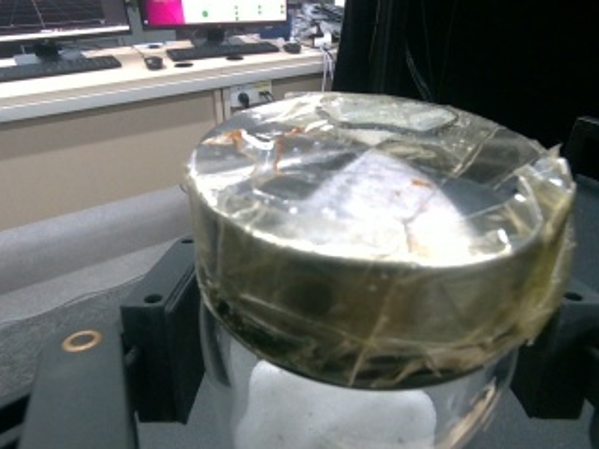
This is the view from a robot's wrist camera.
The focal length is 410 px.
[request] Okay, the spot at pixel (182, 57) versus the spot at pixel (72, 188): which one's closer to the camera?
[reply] the spot at pixel (72, 188)
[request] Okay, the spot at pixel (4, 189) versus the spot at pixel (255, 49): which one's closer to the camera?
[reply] the spot at pixel (4, 189)
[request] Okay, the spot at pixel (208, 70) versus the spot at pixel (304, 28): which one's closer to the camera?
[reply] the spot at pixel (208, 70)
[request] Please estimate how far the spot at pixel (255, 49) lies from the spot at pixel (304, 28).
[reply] 0.39 m
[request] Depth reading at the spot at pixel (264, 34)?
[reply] 2.05 m
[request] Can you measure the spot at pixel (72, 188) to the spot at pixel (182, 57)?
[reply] 0.72 m
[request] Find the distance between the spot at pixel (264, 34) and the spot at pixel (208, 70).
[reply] 0.64 m
